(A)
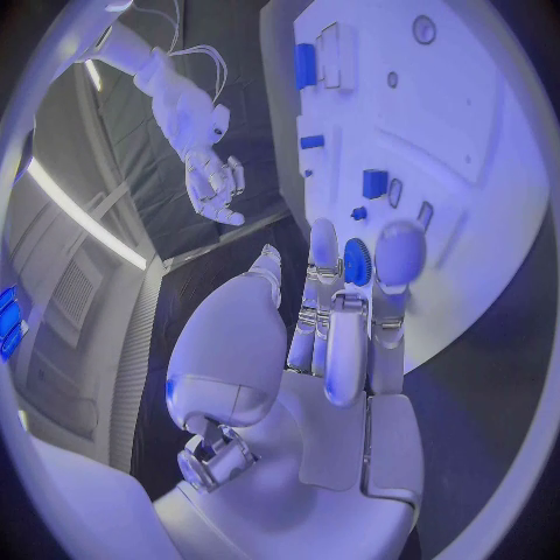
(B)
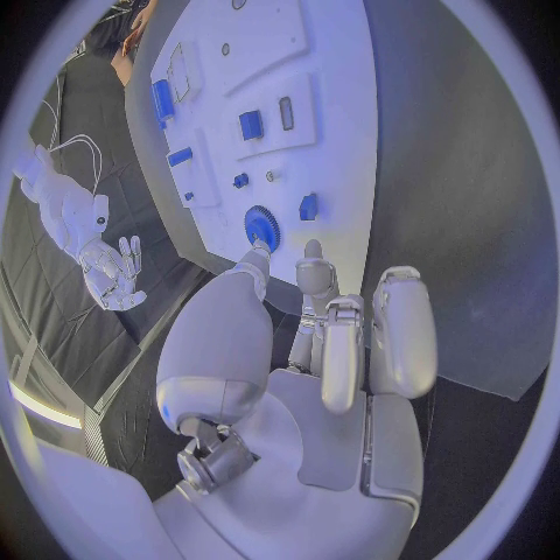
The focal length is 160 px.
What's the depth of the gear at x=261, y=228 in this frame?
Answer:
20.2 cm
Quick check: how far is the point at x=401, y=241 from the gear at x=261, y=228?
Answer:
16.3 cm
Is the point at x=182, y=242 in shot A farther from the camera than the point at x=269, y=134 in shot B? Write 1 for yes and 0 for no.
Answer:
1
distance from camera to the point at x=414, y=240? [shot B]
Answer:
11.8 cm
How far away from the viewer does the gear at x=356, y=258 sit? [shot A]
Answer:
21.5 cm
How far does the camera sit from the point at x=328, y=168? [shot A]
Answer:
22.6 cm
